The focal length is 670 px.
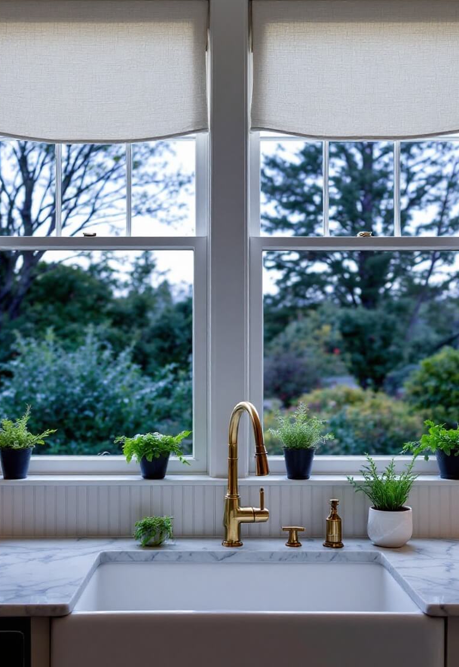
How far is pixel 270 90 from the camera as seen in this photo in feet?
7.36

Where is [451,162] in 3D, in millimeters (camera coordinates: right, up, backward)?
(1454, 1120, -4392)

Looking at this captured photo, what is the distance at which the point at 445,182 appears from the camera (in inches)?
170

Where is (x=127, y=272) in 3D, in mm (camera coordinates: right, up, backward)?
(-677, 405, -4435)

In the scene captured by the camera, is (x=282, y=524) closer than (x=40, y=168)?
Yes

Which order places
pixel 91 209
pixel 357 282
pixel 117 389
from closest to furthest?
pixel 91 209 → pixel 117 389 → pixel 357 282

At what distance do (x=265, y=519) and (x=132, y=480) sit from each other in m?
0.46

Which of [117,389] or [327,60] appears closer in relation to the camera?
[327,60]

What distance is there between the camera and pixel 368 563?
1996 mm

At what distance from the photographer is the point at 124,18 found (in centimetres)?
221

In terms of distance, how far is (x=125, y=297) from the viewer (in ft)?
15.0

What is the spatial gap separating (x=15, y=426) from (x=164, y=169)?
159cm

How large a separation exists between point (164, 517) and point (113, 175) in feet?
4.47

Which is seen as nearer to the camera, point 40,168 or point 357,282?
point 40,168

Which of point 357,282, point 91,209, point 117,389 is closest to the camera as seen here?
point 91,209

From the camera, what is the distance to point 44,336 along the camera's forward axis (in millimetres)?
4439

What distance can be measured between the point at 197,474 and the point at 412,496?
711 mm

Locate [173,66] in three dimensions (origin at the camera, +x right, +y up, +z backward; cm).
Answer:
(-19, 89, -222)

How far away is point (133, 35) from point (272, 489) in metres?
1.57

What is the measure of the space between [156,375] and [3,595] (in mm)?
2792

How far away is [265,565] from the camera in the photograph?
202 centimetres

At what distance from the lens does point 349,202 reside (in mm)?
4852

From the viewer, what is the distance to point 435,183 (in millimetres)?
4342
